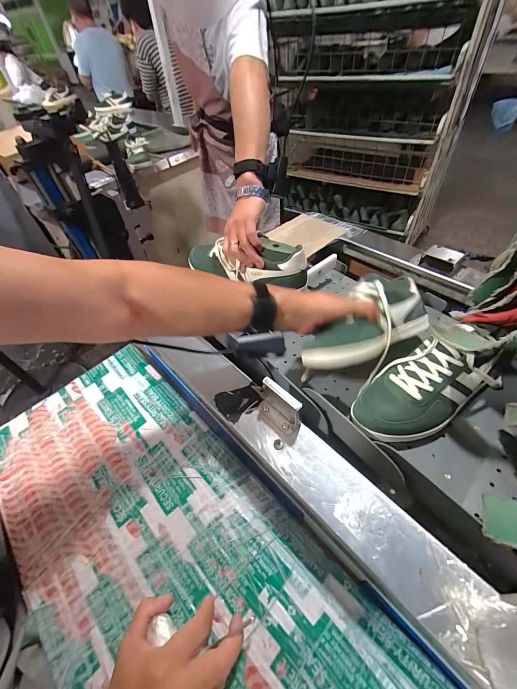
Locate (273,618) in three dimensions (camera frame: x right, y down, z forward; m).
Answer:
(0.018, 0.329, 0.357)

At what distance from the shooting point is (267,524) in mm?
420

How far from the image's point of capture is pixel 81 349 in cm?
161.0

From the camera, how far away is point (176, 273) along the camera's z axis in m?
0.370

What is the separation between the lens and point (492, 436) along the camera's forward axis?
0.429m

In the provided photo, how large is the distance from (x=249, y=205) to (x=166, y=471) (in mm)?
496

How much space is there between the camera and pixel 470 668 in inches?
10.41

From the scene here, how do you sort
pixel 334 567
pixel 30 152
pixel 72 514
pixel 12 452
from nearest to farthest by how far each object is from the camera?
1. pixel 334 567
2. pixel 72 514
3. pixel 12 452
4. pixel 30 152

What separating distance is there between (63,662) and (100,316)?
40.8cm

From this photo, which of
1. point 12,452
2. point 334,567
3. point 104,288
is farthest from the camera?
point 12,452

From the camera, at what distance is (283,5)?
1.222 meters

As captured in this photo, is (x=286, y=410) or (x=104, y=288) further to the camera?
(x=286, y=410)

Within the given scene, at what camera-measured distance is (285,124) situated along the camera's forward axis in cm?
100.7

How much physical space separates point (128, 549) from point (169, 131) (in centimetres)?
190.8

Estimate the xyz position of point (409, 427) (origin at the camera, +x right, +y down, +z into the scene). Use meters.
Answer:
(0.210, 0.115, 0.410)

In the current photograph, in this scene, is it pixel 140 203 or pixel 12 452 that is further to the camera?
pixel 140 203

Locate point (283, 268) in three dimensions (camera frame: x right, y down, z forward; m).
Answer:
(0.047, -0.145, 0.564)

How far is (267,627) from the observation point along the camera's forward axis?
352 millimetres

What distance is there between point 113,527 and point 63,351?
1436 millimetres

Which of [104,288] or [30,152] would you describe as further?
[30,152]

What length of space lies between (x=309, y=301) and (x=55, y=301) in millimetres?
308

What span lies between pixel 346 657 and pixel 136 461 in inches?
14.85

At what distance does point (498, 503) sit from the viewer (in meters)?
0.318
